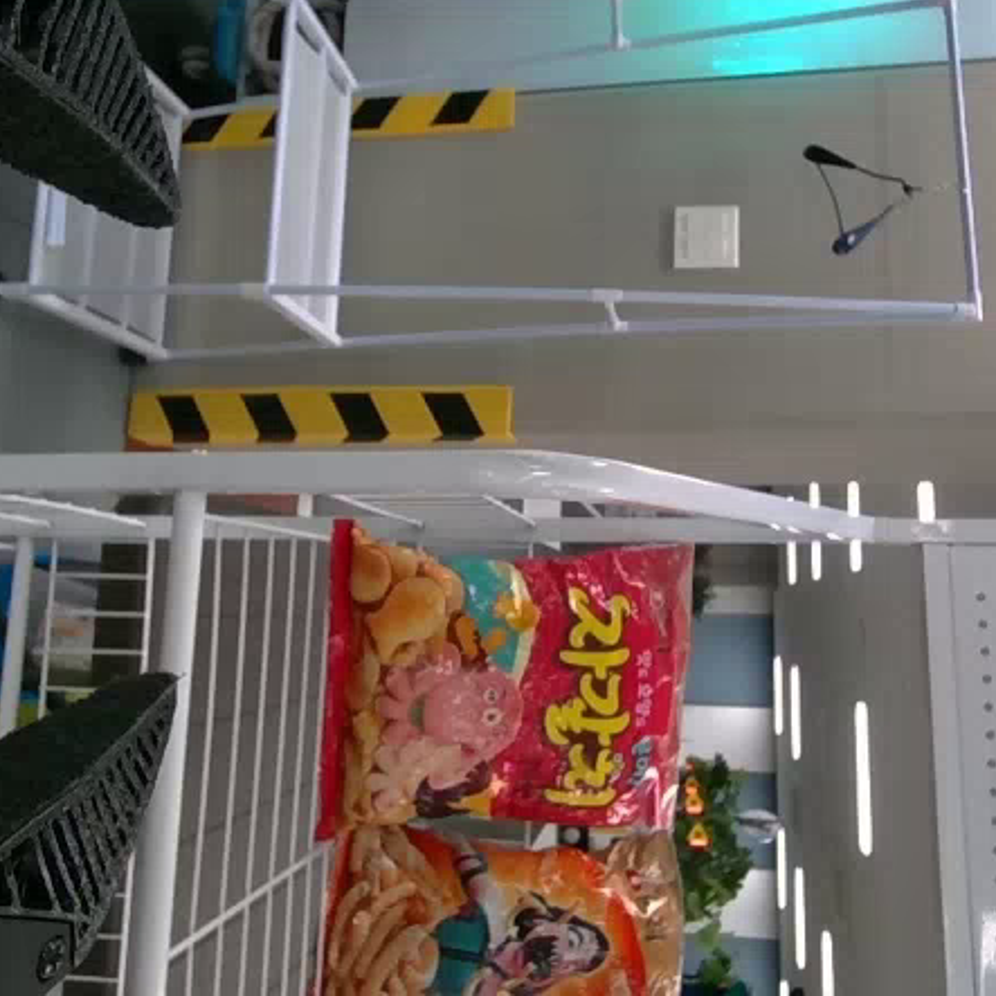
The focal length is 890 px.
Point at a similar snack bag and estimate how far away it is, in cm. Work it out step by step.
Location: (504, 691)
Endpoints: (327, 679), (679, 701)
Span in pixels = sqrt((679 - 327)^2 + (701 - 679)^2) = 353 px
Physical span: about 20.7 cm
Distance from the camera = focal length * physical span / span in pixels = 890 * 20.7 / 353 = 52.2 cm
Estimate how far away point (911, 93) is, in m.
1.658
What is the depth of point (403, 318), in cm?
176.5
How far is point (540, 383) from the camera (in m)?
1.676
